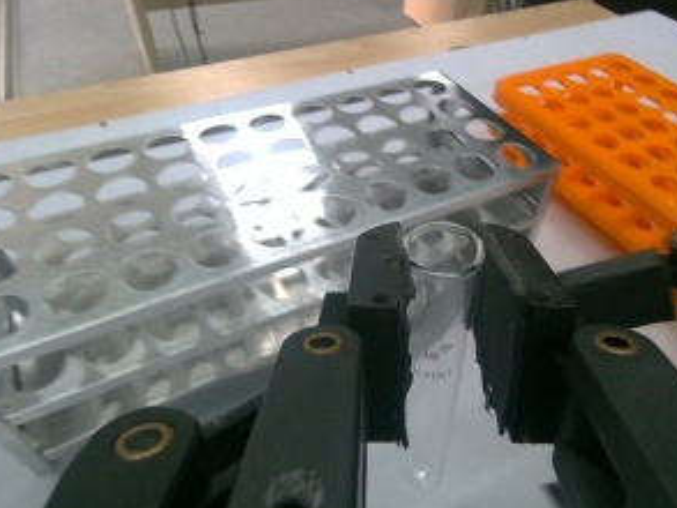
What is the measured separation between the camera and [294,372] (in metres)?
0.068

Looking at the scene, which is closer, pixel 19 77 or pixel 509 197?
pixel 509 197

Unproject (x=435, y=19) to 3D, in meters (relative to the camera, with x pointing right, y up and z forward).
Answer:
(0.394, 0.947, 2.000)

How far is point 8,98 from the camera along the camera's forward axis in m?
1.763

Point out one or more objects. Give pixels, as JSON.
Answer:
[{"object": "clear glass test tube", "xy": [435, 317]}]

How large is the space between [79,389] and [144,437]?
13.9 cm

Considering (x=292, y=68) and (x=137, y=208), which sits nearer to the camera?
(x=137, y=208)

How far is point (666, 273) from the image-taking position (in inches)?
5.41

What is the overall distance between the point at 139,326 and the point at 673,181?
270 millimetres

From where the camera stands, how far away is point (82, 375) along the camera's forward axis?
0.602ft

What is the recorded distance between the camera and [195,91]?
450 millimetres

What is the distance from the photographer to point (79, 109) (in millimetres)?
431

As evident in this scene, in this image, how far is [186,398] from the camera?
8.57 inches

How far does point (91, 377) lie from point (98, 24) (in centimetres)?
242.6

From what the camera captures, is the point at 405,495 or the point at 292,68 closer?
the point at 405,495

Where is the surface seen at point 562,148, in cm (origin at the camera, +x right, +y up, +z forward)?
(13.4, 6.3, 28.9)

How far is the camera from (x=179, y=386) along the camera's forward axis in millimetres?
210

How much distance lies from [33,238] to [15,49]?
2289 millimetres
